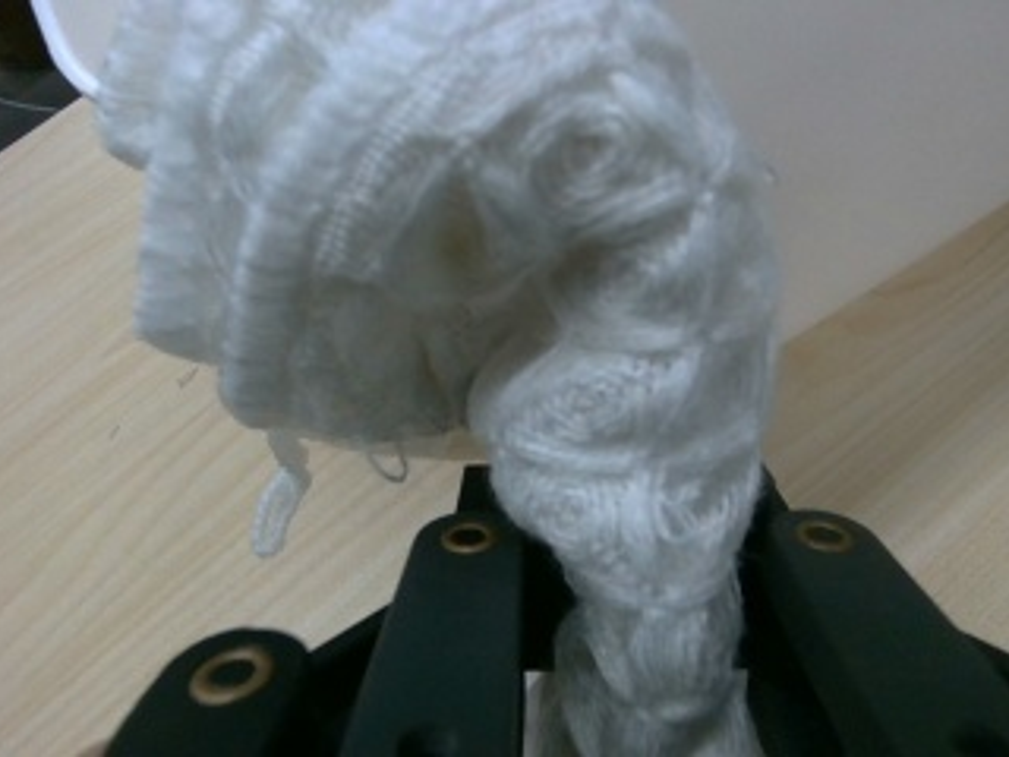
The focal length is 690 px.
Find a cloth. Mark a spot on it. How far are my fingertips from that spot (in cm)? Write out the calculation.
Where the fingertips would meet: at (607, 424), depth ≈ 11.4 cm
Cloth: at (512, 269), depth ≈ 6.4 cm
Forward = object depth − fingertip depth = 6.4 − 11.4 = -5.0 cm
Right of the fingertips ≈ -1.3 cm
Down from the fingertips ≈ -1.8 cm
Total distance = √(forward² + right² + down²) = √((-5.0)² + (-1.3)² + (-1.8)²) = 5.5 cm
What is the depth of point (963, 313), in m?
0.20
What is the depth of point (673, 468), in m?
0.07
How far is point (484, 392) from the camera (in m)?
0.07
